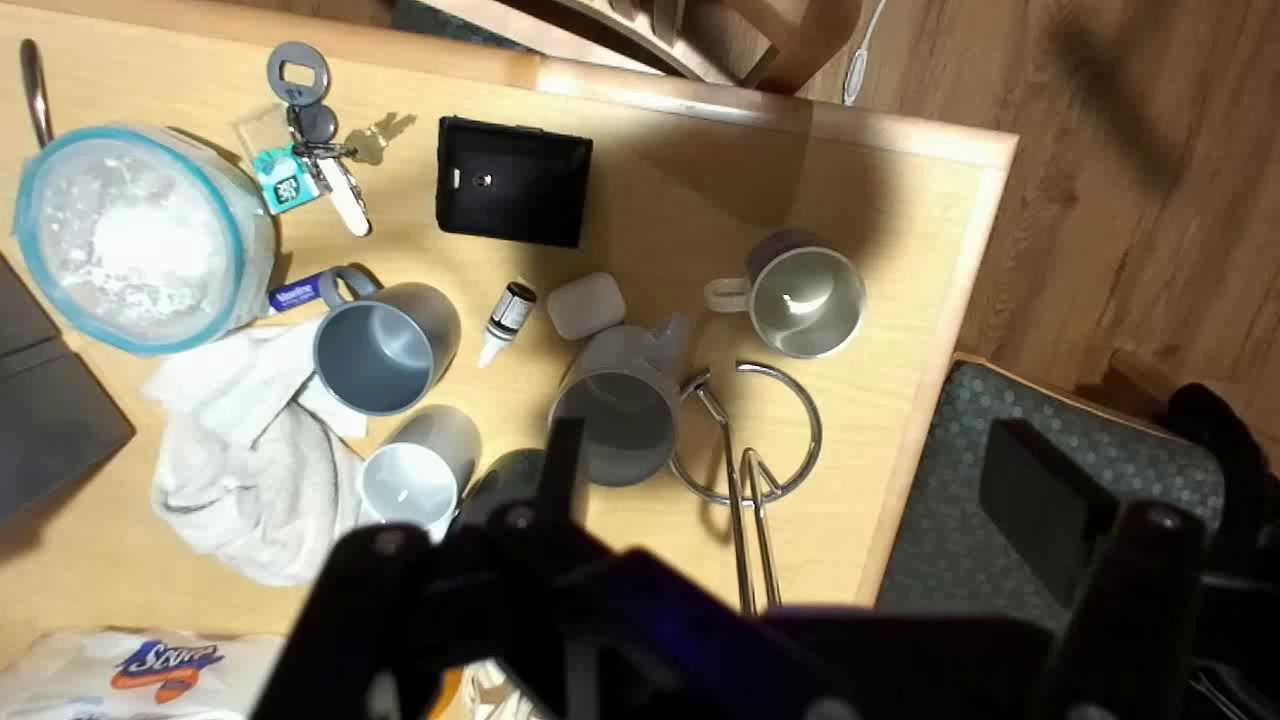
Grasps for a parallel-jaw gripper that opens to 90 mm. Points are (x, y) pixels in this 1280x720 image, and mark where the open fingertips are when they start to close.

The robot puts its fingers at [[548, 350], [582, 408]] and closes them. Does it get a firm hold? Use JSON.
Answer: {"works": true}

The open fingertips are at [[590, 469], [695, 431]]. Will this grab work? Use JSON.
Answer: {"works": true}

